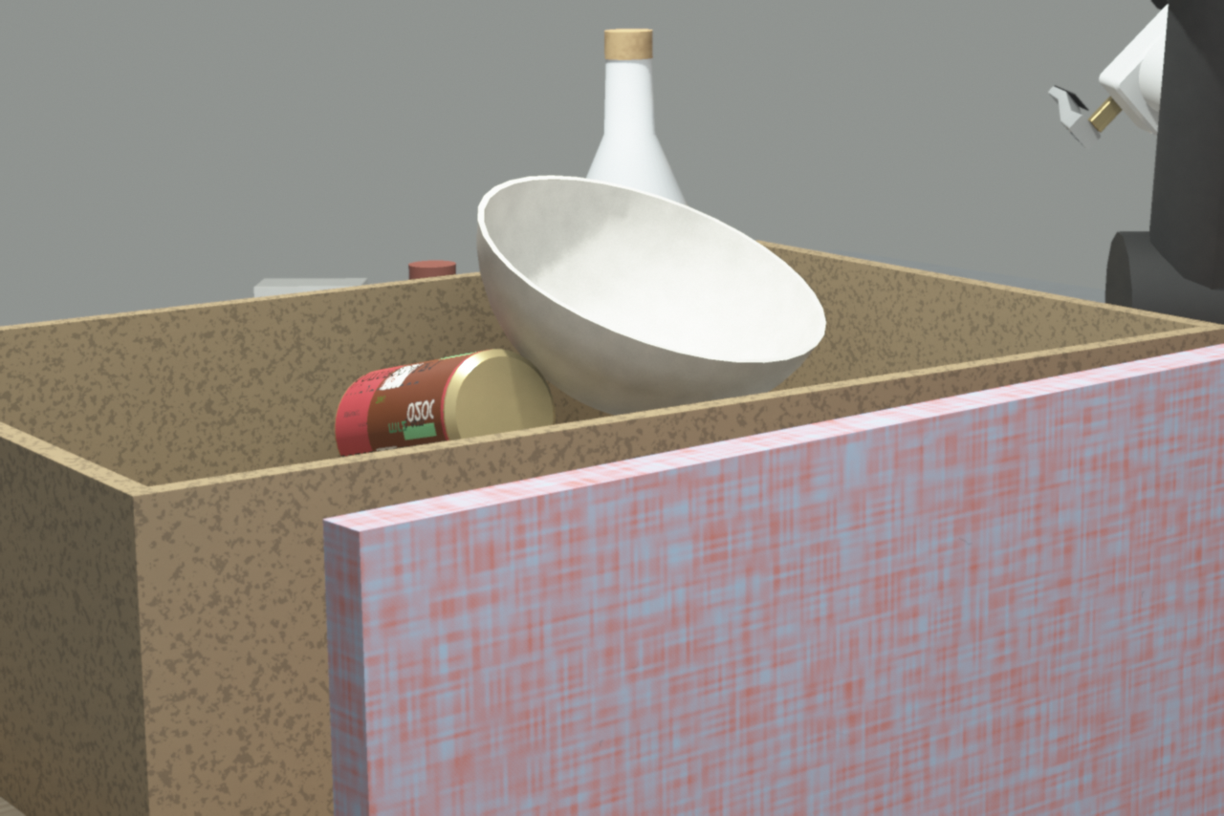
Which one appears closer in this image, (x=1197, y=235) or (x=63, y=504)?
(x=63, y=504)

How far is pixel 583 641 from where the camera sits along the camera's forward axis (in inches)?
34.30

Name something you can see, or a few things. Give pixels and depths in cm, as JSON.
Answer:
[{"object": "bowl", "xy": [639, 292], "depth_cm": 148.8}]

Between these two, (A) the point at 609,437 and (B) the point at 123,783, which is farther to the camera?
(A) the point at 609,437

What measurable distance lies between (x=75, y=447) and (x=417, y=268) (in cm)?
31.9

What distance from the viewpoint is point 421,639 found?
0.830m

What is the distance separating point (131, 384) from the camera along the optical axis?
1459mm

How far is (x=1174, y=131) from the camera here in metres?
1.607

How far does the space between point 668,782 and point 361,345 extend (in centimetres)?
67.0

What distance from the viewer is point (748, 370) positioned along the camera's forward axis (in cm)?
134.6

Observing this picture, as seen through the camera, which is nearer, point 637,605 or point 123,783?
point 637,605

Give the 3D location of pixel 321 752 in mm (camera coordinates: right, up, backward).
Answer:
(-119, -141, -1108)

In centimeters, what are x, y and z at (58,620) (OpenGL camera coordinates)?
(-23.0, -8.8, -112.4)

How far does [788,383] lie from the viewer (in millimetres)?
1668

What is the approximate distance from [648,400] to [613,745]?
48.2cm

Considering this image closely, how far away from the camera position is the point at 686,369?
4.371ft

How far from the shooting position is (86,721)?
1112 mm

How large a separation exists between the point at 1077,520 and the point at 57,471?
0.410 meters
